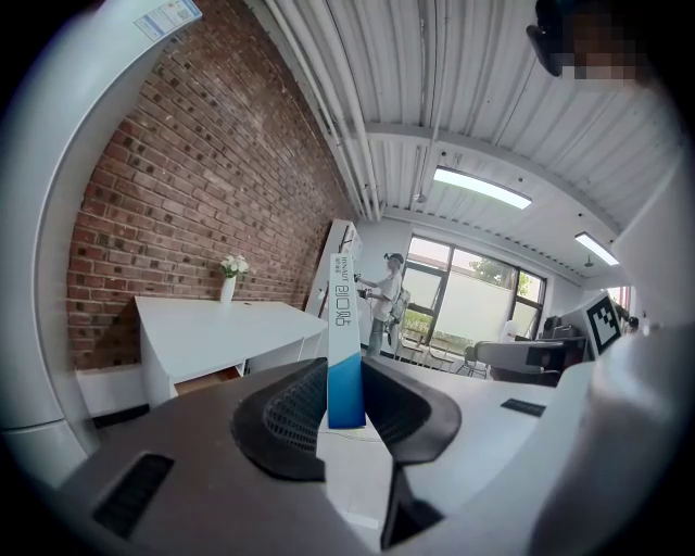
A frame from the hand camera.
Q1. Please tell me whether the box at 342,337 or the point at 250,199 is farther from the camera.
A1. The point at 250,199

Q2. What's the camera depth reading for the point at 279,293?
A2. 1.62 m

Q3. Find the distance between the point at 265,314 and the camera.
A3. 1.08 m

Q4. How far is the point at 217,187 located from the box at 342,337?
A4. 1.11 m

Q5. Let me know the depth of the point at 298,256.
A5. 1.75 m

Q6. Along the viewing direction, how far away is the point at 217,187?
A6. 0.74 m

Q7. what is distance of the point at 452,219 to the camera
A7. 2.90 m

